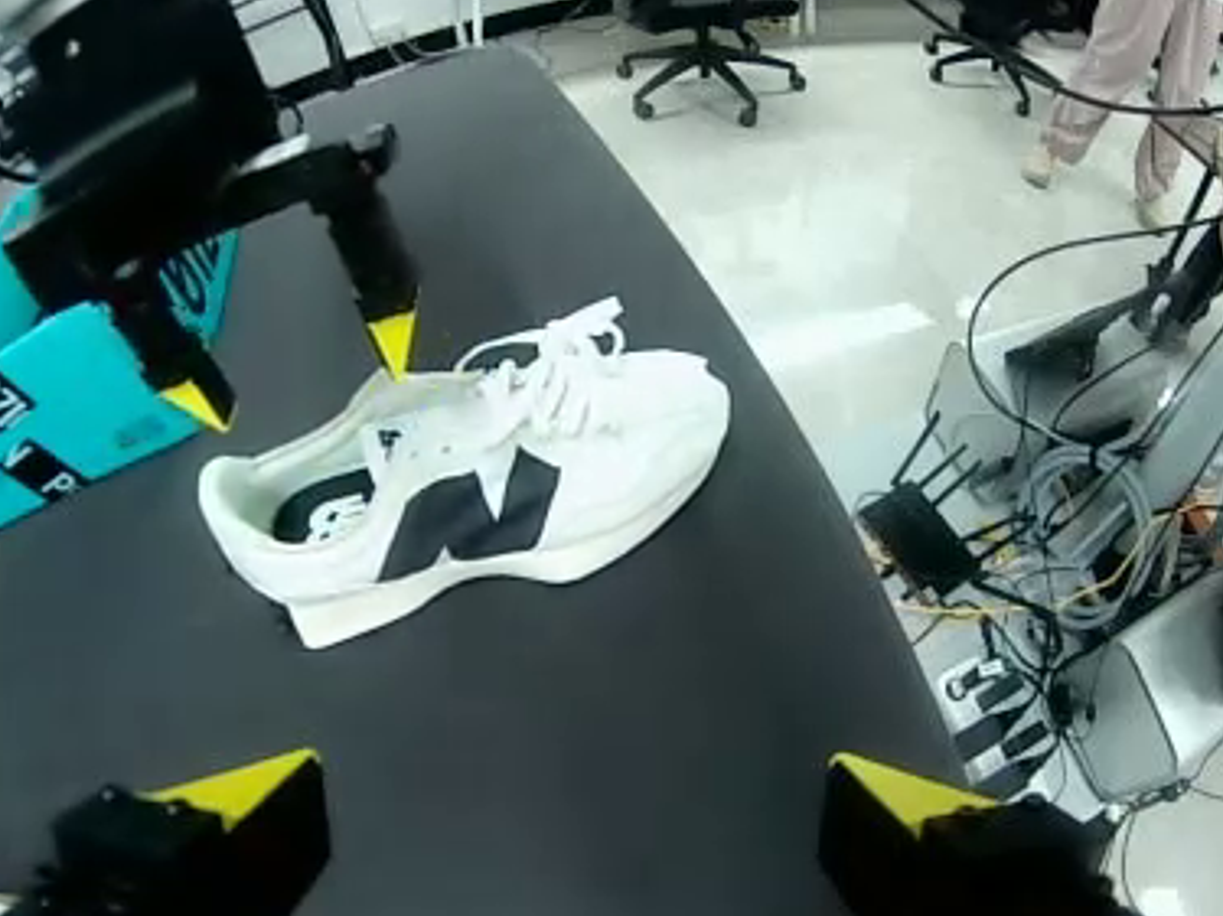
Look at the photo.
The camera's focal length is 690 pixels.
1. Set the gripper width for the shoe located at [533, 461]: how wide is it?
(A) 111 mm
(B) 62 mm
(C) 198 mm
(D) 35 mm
A
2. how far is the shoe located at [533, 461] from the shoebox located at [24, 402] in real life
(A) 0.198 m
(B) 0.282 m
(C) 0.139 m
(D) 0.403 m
D
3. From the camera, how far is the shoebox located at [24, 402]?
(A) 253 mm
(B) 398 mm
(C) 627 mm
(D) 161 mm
B
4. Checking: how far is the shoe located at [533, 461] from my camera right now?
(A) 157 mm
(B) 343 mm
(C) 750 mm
B
